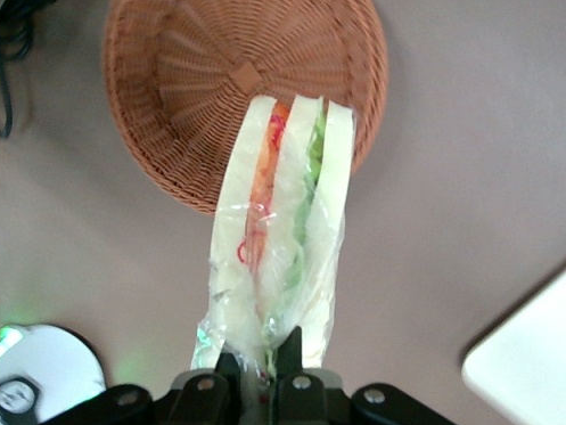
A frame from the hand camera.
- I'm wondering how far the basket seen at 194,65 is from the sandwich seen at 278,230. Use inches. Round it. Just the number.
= 15
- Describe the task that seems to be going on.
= The gripper seems to be moving a wrapped sandwich to or from a basket.
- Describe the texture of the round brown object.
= It has a woven, wicker-like texture.
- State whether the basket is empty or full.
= The basket looks empty.
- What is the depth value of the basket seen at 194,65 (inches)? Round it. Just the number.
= 19
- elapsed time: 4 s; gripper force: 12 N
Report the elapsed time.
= 4 s
